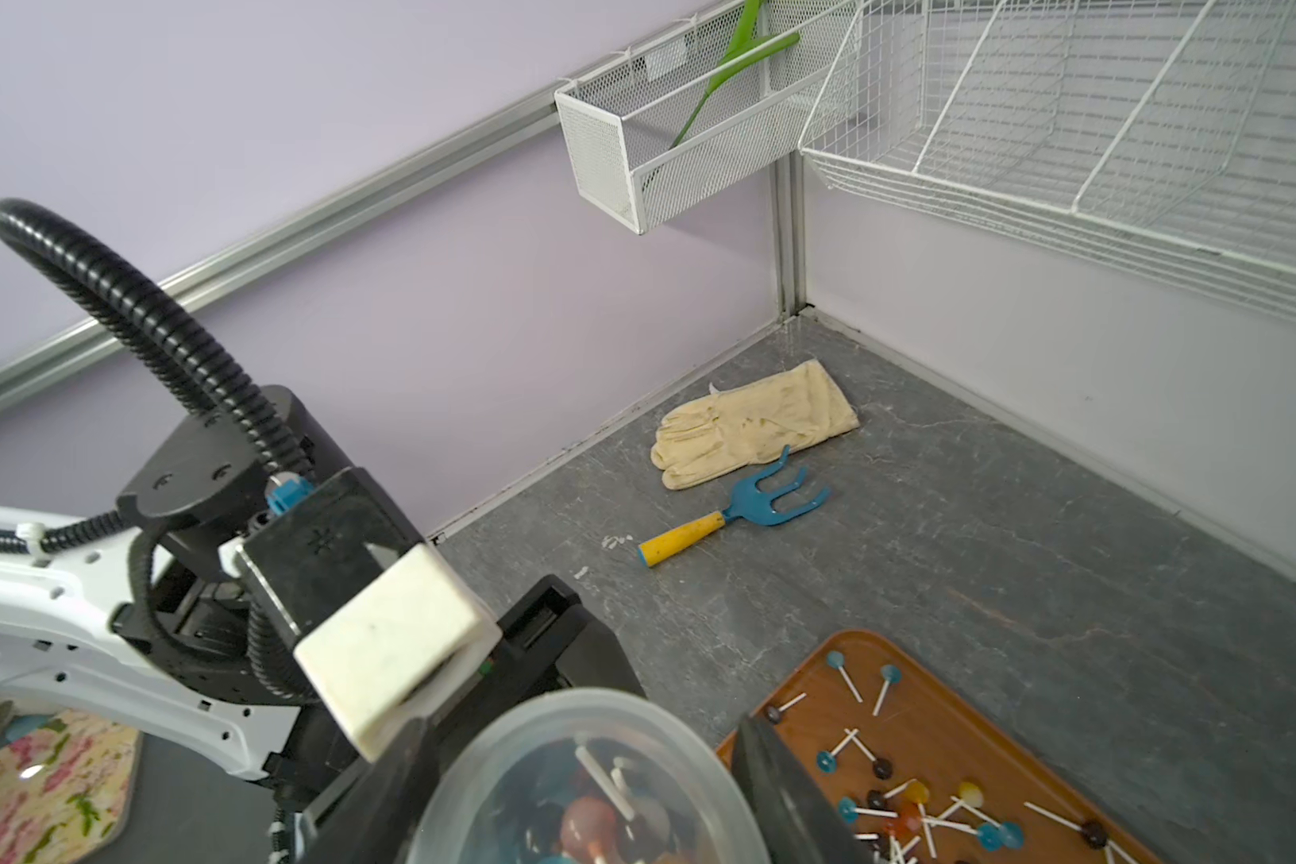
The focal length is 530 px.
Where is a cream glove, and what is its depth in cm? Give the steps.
Location: (754, 424)
Endpoints: (650, 456), (843, 393)
Apparent size = sqrt((843 - 650)^2 + (456 - 393)^2) = 203 px
True size: about 25.0 cm
Distance = focal length * true size / apparent size = 530 * 25.0 / 203 = 65.3 cm
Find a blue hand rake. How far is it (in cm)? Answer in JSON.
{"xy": [742, 506], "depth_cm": 61.1}
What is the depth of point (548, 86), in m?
0.563
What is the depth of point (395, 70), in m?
0.505
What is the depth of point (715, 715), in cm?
48.4
